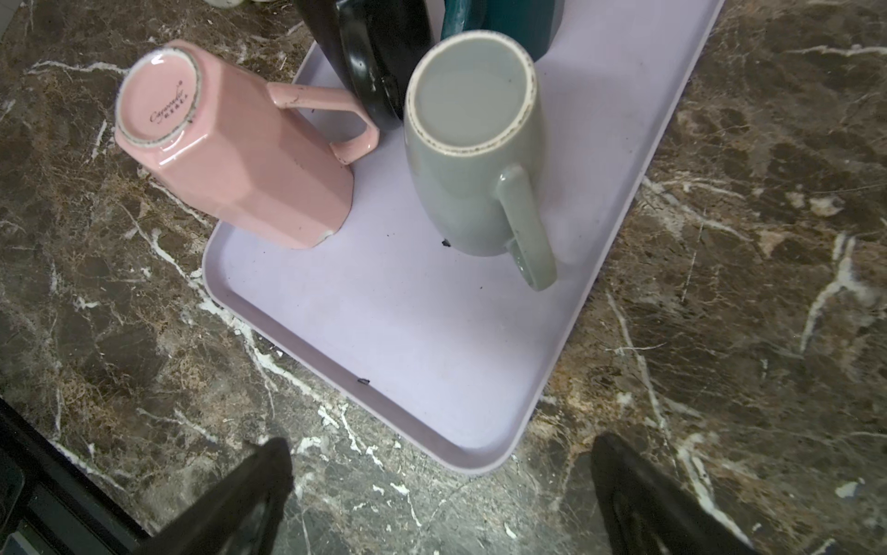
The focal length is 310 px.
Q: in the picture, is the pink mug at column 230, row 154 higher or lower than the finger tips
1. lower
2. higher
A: 2
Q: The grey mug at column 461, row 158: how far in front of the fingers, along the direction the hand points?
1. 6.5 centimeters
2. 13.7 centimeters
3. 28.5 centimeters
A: 1
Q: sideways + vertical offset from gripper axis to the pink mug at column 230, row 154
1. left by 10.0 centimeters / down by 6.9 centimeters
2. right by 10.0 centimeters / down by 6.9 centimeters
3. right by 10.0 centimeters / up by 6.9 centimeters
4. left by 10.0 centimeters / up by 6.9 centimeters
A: 4
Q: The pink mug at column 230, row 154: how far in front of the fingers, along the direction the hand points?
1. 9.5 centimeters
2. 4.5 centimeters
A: 1
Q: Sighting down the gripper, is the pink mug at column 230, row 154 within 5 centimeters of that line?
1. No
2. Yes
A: 1
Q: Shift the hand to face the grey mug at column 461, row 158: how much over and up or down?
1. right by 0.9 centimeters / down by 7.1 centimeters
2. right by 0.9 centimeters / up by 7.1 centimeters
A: 2
